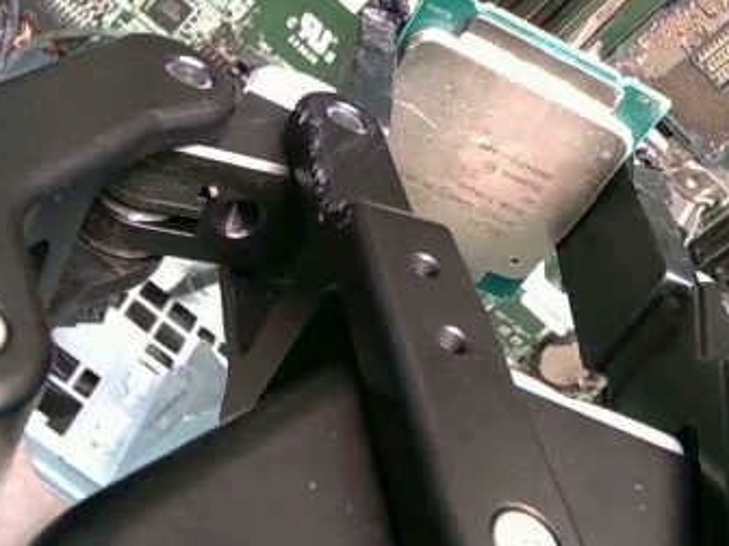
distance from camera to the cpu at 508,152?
5.6 inches.
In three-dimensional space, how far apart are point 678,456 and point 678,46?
7.2 inches.
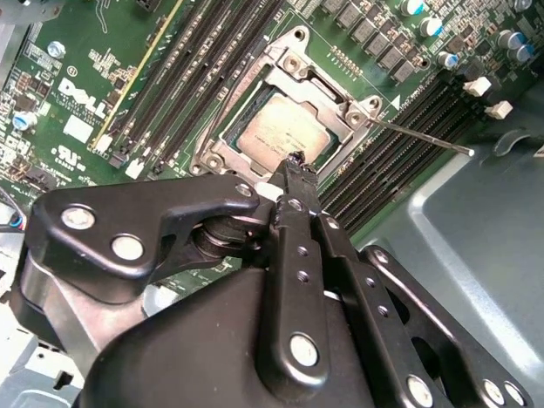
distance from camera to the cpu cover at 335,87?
7.1 inches.
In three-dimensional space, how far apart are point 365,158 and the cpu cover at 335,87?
1.9 inches.
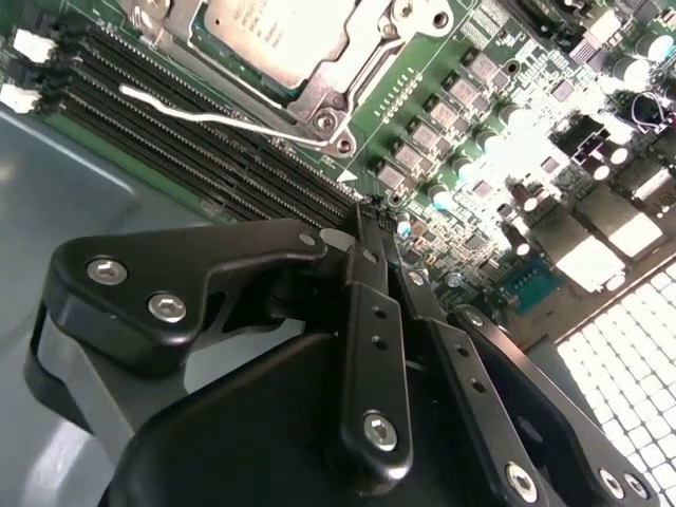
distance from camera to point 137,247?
3.2 inches.
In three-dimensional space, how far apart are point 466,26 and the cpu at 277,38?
2.6 inches.
